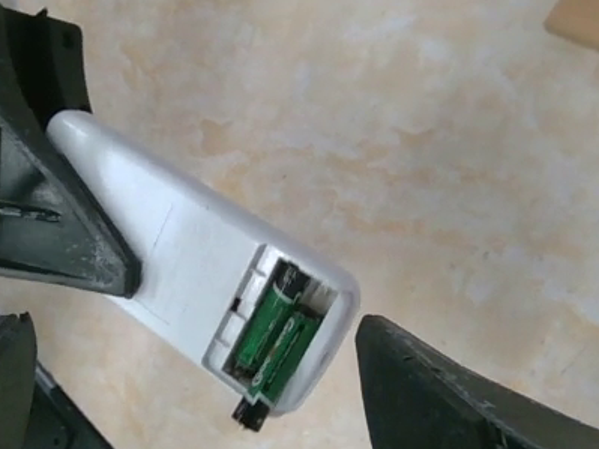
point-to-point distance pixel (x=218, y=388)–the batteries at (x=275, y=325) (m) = 0.258
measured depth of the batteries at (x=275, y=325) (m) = 0.206
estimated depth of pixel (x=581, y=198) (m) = 0.364
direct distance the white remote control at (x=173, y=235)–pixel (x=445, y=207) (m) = 0.222
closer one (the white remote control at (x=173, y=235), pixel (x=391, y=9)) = white remote control at (x=173, y=235)
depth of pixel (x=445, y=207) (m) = 0.397
